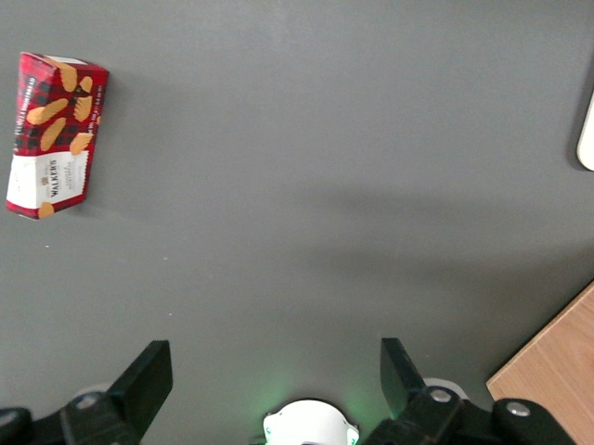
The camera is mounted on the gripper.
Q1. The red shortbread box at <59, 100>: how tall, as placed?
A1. 109 millimeters

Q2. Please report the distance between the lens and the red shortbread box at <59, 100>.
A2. 451 millimeters

